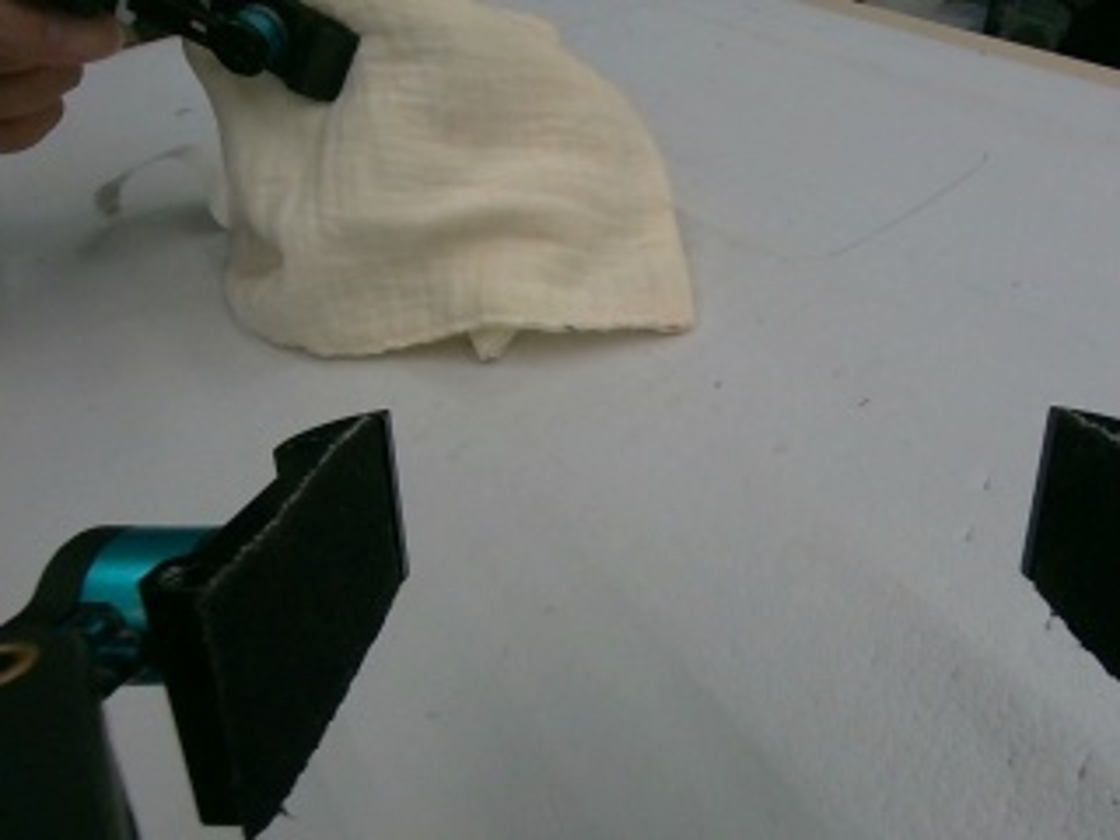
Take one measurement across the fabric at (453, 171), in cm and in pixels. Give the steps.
True span ~ 14.6 cm
Opposite edges: (230, 202), (654, 145)
Span in the image = sqrt((654 - 230)**2 + (202 - 145)**2) = 428 px
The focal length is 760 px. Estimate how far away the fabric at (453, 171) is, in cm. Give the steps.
Distance = focal length * true span / span in the image = 760 * 14.6 / 428 = 25.9 cm
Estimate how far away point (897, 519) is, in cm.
19.7
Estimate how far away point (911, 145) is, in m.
0.347
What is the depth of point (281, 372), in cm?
25.1
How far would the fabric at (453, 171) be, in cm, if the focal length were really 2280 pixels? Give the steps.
Distance = focal length * true span / span in the image = 2280 * 14.6 / 428 = 77.8 cm
